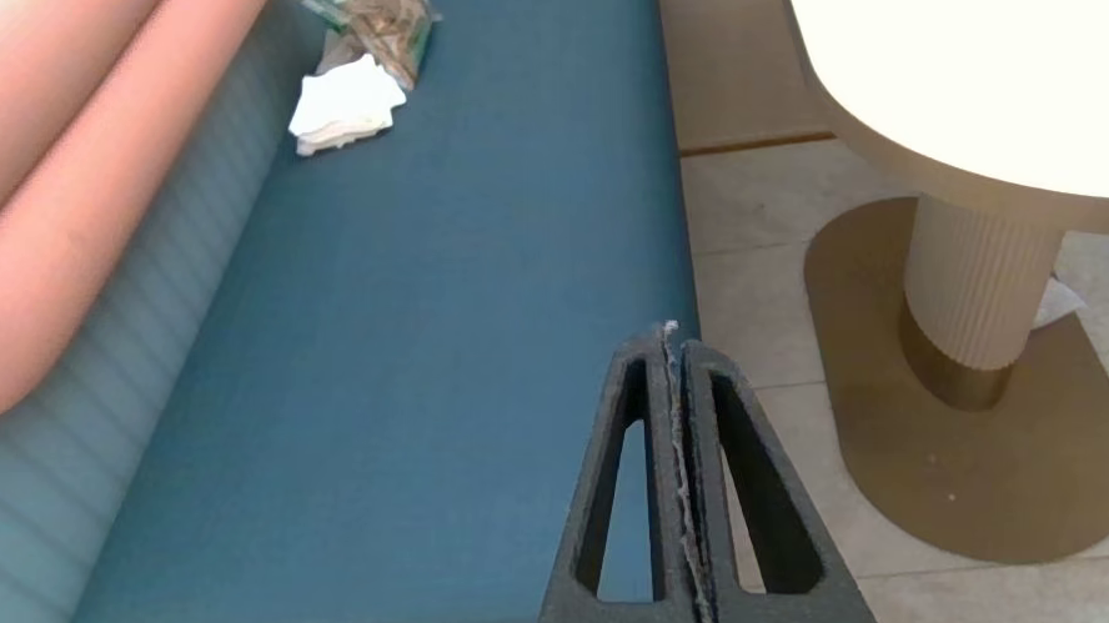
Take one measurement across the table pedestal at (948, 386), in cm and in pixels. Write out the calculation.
Physical size ≈ 41.3 cm
Endpoints: (836, 428), (1086, 336)
Size in pixels = √((1086 - 836)² + (428 - 336)²) = 266 px
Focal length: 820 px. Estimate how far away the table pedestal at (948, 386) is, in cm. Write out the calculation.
Depth = focal length × physical size / size in pixels = 820 × 41.3 / 266 = 127.3 cm
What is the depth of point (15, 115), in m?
0.62
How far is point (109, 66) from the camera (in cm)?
74.4
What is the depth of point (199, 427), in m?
0.76
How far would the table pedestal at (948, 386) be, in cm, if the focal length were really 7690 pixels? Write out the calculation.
Depth = focal length × physical size / size in pixels = 7690 × 41.3 / 266 = 1194.0 cm
